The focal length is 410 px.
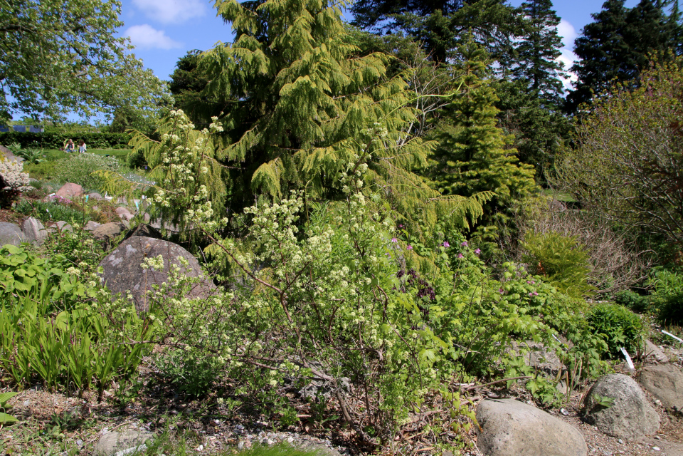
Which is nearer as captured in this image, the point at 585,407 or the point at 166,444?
the point at 166,444

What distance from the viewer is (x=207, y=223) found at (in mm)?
2299

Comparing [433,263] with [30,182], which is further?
[30,182]

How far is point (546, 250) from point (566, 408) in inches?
111

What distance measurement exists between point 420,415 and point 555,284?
4013mm

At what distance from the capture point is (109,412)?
265cm

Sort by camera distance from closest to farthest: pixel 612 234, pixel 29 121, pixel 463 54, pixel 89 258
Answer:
pixel 89 258 → pixel 612 234 → pixel 29 121 → pixel 463 54

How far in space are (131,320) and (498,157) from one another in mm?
7685

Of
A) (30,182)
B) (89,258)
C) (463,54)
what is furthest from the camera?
(463,54)

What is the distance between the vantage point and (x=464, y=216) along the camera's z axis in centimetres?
594

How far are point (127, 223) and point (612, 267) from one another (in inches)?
378

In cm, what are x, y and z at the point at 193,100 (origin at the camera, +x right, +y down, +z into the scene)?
(-215, -186, 594)

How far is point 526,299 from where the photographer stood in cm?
401

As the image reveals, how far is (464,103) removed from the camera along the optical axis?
8812 millimetres

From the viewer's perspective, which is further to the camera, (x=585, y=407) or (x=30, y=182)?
(x=30, y=182)

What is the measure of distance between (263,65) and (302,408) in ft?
13.4

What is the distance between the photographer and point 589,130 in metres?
10.9

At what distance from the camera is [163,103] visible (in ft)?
49.7

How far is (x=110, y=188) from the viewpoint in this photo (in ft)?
16.5

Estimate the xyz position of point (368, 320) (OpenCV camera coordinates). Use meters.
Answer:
(0.16, 0.54, 2.38)

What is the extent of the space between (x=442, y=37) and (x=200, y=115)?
47.4 feet

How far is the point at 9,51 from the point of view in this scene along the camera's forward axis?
1127 cm

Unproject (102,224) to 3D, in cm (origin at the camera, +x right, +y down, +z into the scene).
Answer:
(-464, -6, 790)
